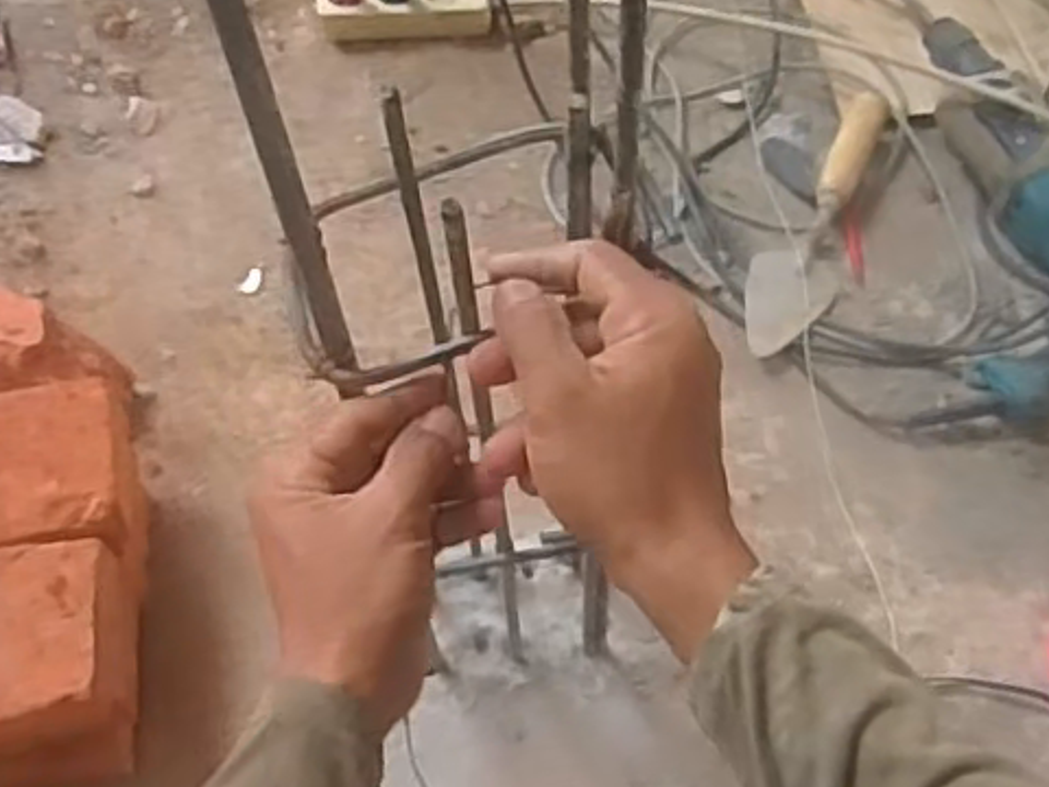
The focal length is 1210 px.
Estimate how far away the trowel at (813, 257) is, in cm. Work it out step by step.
Opposite edges: (892, 117), (751, 352)
Real size ≈ 22.9 cm
Size in pixels = √((892 - 751)² + (352 - 117)²) = 274 px
Depth = focal length · real size / size in pixels = 1210 · 22.9 / 274 = 101.1 cm
